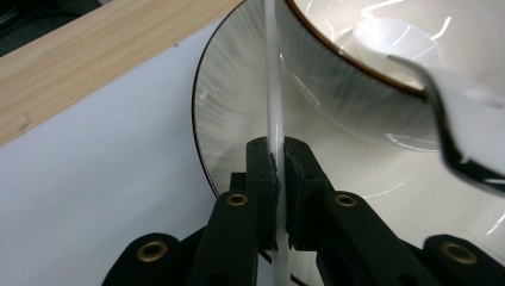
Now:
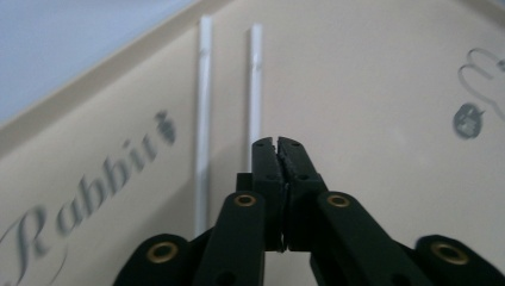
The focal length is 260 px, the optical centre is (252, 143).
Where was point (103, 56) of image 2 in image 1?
out of view
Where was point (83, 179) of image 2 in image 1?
out of view
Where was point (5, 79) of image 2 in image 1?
out of view
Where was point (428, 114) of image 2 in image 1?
out of view
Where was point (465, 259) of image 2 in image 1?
on the gripper
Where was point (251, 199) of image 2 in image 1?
on the gripper
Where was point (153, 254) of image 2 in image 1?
on the gripper
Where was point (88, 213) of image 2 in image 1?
out of view
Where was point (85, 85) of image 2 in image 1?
out of view
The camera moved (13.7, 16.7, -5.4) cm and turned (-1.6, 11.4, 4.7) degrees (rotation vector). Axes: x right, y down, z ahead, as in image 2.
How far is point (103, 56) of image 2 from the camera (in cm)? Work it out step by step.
In image 1: out of view, so can't triangulate
Depth by eye ≈ 15.9 cm
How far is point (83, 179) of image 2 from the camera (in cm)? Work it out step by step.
In image 1: out of view, so can't triangulate
Depth by eye ≈ 12.8 cm
